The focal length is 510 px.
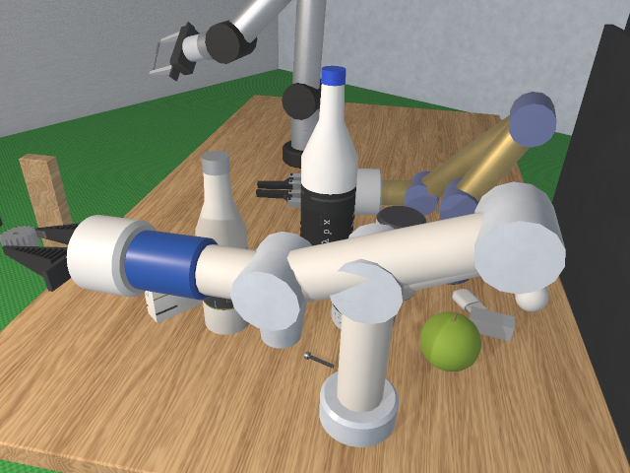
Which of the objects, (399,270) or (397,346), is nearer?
(399,270)

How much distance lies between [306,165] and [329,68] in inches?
4.81

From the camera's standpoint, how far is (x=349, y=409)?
1.683 feet

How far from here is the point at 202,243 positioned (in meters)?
0.47

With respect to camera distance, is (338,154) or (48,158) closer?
(338,154)

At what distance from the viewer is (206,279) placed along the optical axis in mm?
460

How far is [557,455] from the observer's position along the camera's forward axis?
0.52 m

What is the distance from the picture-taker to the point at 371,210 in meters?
0.81

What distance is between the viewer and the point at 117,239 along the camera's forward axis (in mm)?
476

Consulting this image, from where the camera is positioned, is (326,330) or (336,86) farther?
(326,330)

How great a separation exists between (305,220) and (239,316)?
0.523ft

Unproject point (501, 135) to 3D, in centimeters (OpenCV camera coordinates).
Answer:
(23.7, -12.8, 65.3)

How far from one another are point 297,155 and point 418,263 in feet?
2.38

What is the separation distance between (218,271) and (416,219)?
1.037 feet

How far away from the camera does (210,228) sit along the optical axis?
58.1 centimetres

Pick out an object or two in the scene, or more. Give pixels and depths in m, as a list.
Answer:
- gear (20, 236): 0.541 m
- ball (533, 301): 0.685 m
- block (492, 323): 0.654 m
- bottle (329, 168): 0.650 m

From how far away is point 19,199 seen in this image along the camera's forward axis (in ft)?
8.18

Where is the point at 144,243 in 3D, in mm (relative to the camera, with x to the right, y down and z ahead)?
(-159, 7, 478)
